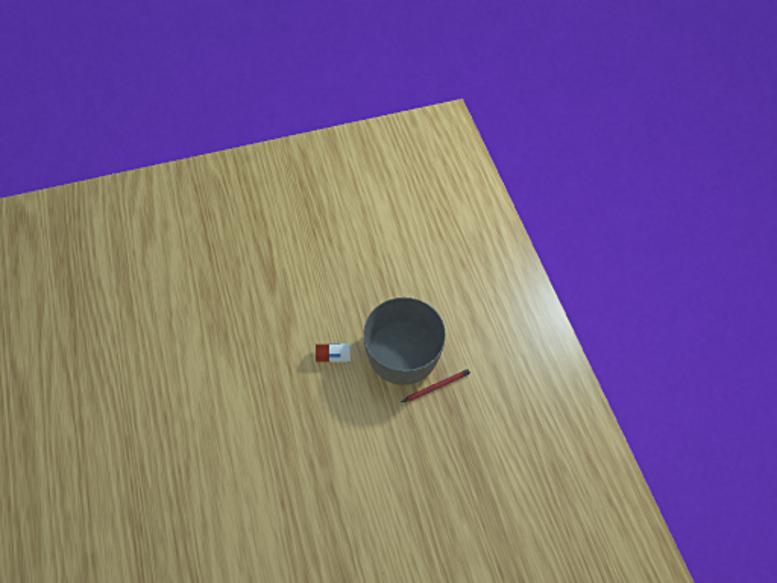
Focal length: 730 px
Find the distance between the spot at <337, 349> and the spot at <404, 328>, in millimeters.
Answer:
109 mm.
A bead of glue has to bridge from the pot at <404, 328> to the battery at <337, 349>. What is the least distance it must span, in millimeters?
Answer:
22 mm.
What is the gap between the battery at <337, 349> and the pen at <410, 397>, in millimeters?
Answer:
93 mm.
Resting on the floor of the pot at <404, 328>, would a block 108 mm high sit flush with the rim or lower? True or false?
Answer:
False.
